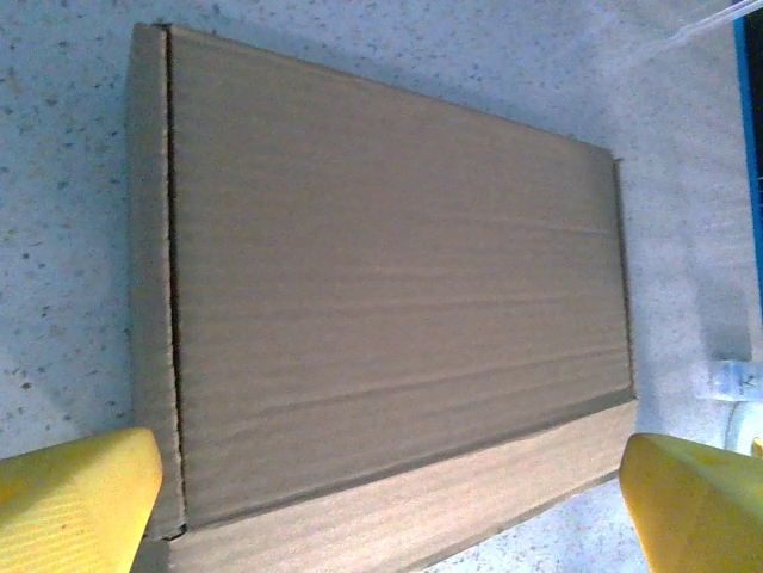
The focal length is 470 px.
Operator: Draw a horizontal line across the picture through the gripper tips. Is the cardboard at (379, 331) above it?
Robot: Yes.
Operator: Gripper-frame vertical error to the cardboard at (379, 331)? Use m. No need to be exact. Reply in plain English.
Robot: It's 0.03 m down in the gripper's frame.
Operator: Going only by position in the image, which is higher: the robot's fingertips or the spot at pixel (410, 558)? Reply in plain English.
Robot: In the image, the robot's fingertips appear higher than the spot at pixel (410, 558).
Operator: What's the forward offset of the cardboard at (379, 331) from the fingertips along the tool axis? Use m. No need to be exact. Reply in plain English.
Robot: Close to 0.09 m.
